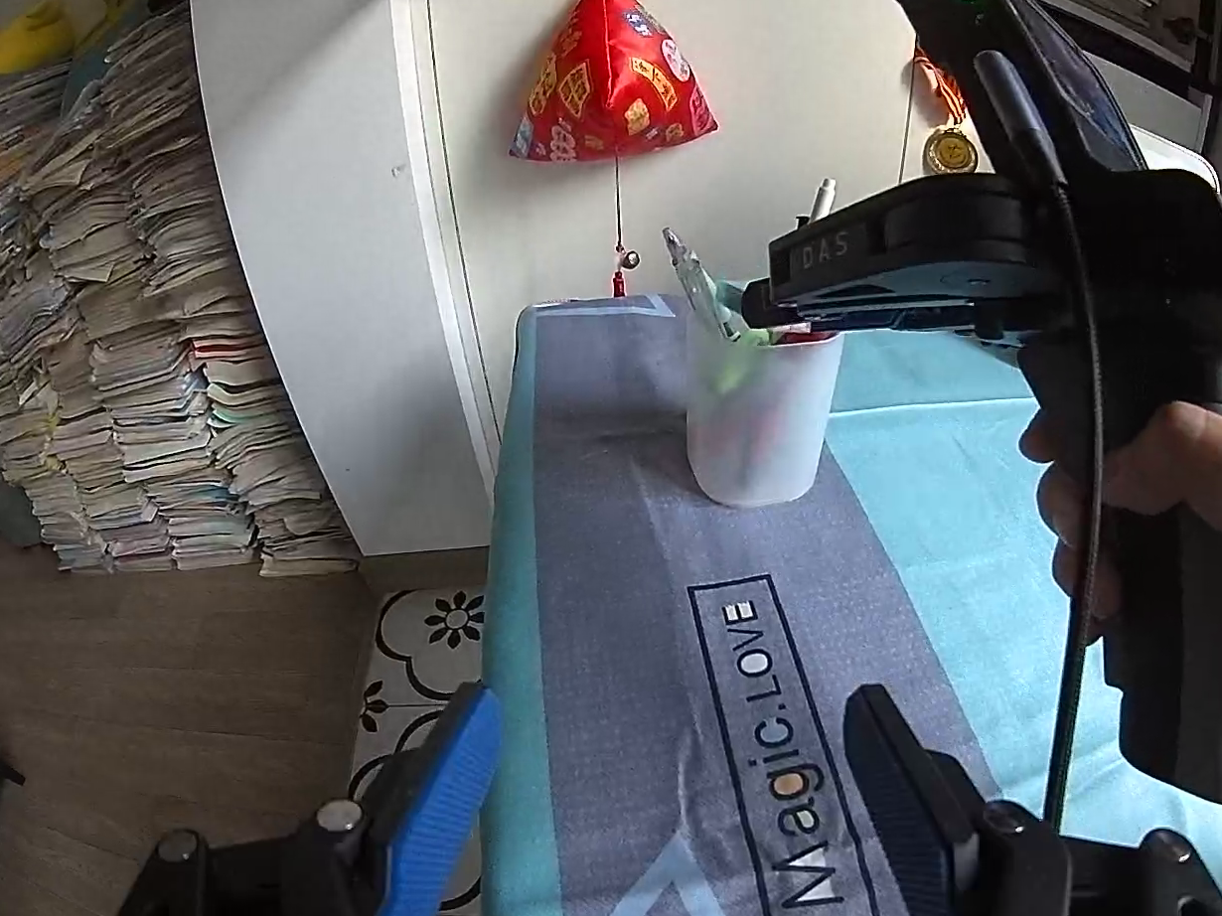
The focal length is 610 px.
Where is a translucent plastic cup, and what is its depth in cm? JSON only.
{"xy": [757, 401], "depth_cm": 26.2}
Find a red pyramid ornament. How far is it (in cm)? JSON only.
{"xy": [614, 87], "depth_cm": 37.8}
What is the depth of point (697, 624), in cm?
25.8
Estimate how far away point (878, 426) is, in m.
0.357
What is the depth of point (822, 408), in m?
0.279
